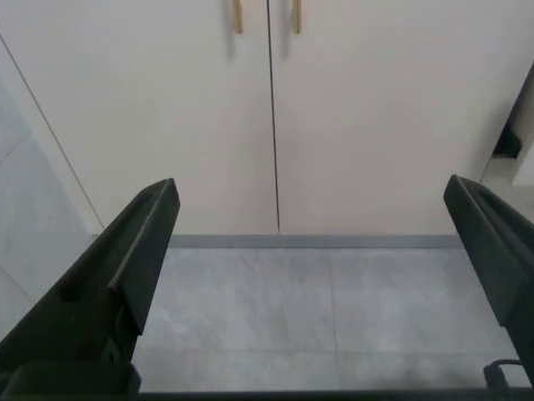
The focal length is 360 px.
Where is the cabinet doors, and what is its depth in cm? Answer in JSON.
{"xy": [377, 100], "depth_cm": 55.0}
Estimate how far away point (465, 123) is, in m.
0.577
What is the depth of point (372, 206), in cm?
71.4
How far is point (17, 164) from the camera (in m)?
0.556
